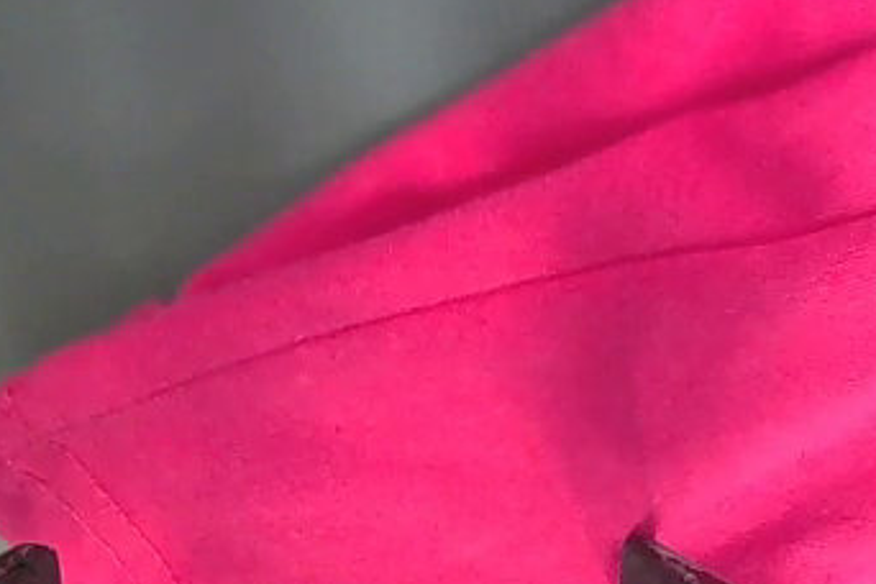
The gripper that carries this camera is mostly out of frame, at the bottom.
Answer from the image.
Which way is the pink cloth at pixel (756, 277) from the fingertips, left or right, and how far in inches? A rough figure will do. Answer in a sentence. To line the gripper up with the pink cloth, it needs to move 2 inches right.
